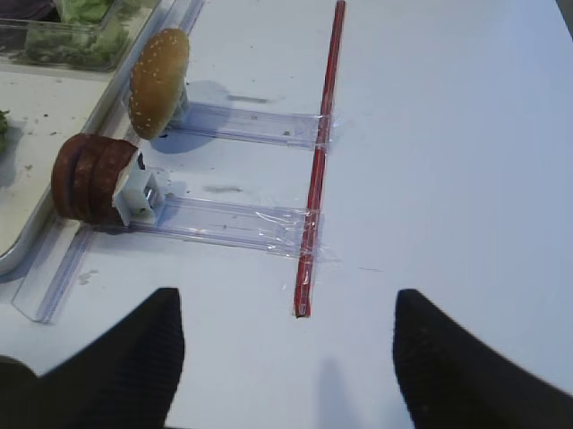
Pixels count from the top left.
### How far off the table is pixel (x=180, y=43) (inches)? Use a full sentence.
Pixel (x=180, y=43) is 3.3 inches above the table.

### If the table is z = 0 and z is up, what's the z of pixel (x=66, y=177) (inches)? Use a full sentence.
Relative to the table, the height of pixel (x=66, y=177) is 2.3 inches.

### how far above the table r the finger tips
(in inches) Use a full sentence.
The tool tip's height over the table is 6.7 inches.

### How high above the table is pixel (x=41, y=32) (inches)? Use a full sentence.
Relative to the table, the height of pixel (x=41, y=32) is 1.3 inches.

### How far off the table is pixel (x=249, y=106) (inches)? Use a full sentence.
Relative to the table, the height of pixel (x=249, y=106) is 0.0 inches.

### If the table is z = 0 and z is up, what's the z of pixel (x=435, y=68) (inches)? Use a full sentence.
Measured up from the table, pixel (x=435, y=68) is at 0.0 inches.

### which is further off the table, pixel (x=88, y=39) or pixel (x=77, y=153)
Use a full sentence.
Of pixel (x=88, y=39) and pixel (x=77, y=153), pixel (x=77, y=153) is higher.

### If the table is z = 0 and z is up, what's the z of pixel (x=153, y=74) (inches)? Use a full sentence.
Pixel (x=153, y=74) is 2.9 inches above the table.

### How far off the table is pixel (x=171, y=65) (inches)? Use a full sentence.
Relative to the table, the height of pixel (x=171, y=65) is 3.1 inches.

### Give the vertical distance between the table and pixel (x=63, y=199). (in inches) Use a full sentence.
Pixel (x=63, y=199) is 1.8 inches above the table.

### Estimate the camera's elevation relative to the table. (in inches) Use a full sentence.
The lens's height over the table is 11.2 inches.

